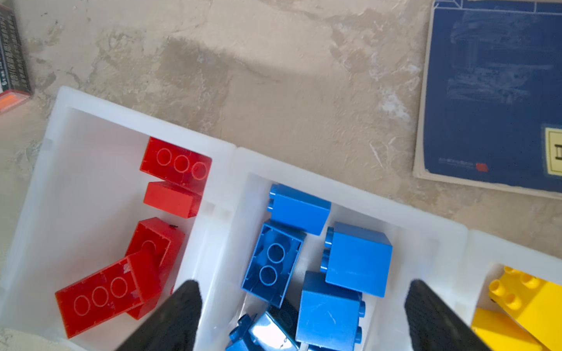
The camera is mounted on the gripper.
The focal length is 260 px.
sensor-to-dark blue book at (552,98) distance: 15.9 centimeters.
sensor-to-spot at (190,3) distance: 23.9 centimeters.
sensor-to-spot at (527,32) distance: 16.4 centimeters.
sensor-to-spot at (533,222) distance: 17.6 centimeters.
sensor-to-spot at (406,265) distance: 15.1 centimeters.
sensor-to-spot at (89,67) distance: 26.6 centimeters.
